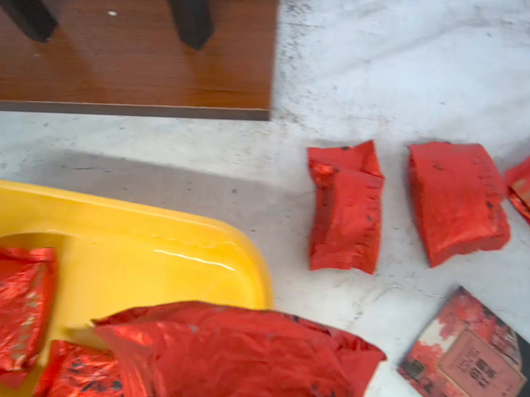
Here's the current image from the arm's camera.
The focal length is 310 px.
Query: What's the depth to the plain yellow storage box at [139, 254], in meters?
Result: 0.256 meters from the camera.
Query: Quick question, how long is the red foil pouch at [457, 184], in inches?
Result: 3.2 inches or so.
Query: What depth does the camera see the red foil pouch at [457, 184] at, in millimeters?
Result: It's about 228 millimeters away.
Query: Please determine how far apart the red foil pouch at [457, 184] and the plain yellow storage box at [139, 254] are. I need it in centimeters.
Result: Roughly 25.4 centimeters.
